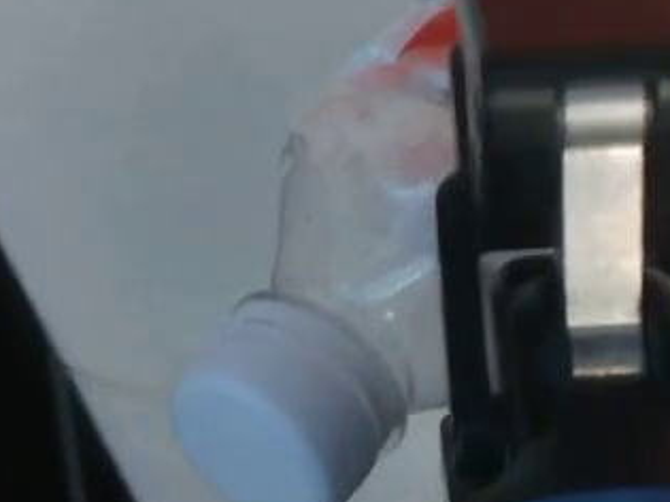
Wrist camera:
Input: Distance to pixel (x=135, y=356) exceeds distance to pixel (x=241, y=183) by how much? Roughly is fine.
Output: 10 cm
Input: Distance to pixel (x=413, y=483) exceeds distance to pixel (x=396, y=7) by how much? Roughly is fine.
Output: 22 cm
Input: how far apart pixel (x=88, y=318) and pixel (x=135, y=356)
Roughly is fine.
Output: 3 cm
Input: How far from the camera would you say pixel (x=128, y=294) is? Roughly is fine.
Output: 62 cm
